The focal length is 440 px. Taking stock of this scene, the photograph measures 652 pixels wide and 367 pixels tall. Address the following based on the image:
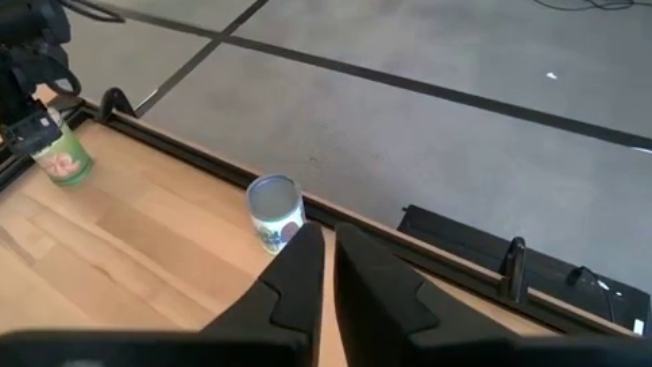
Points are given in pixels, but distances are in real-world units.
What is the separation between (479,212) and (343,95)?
0.801m

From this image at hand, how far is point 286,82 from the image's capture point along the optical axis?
2.084 m

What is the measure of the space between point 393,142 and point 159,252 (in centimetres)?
137.0

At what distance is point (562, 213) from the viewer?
5.093 ft

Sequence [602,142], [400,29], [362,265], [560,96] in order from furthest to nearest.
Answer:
[400,29]
[560,96]
[602,142]
[362,265]

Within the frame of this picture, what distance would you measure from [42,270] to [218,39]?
205.5 cm

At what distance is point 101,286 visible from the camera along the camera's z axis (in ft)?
1.719

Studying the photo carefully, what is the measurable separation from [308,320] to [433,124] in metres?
1.859

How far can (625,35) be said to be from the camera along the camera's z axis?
2.108 m

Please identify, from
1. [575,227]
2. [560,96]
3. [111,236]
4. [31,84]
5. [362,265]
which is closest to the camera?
[362,265]

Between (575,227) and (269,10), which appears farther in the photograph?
(269,10)

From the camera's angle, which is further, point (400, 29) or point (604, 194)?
point (400, 29)

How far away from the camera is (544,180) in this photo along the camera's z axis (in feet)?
5.388

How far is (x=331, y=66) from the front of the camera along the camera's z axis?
2135 mm

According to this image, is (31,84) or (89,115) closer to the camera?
(31,84)

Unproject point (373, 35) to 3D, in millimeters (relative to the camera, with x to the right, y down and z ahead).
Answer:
(238, -763, 2268)

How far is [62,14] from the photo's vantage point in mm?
448

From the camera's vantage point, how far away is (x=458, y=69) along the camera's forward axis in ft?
6.758

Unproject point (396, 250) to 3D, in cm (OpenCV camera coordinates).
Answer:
(8.0, 7.7, 51.9)

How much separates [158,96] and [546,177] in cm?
173.2

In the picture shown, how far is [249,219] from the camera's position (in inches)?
22.49

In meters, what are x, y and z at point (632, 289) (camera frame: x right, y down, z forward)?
(0.568, 0.197, 0.869)

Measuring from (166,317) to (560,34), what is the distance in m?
2.277
